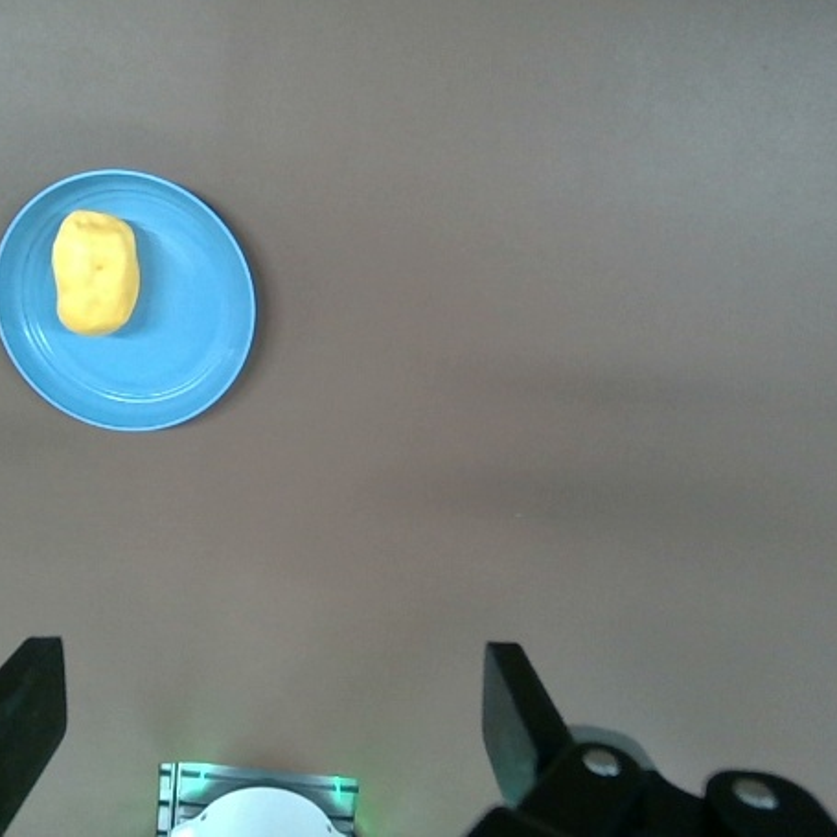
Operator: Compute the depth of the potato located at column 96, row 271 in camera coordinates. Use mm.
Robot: about 499 mm
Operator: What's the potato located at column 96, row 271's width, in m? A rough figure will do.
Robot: about 0.06 m
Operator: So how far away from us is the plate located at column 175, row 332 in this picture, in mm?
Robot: about 559 mm
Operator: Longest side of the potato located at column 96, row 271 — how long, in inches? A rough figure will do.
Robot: about 3 in
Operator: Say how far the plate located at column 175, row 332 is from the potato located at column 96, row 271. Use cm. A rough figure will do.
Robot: about 8 cm
